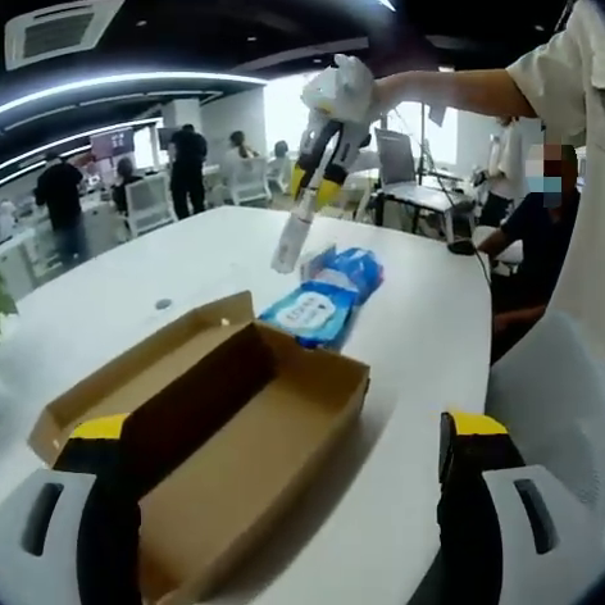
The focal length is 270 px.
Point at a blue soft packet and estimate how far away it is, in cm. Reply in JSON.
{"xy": [314, 313], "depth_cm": 42.4}
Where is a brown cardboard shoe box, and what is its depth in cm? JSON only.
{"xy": [241, 412], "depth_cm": 31.1}
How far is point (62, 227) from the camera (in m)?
1.839
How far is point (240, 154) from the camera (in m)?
3.006
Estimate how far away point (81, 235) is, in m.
2.059
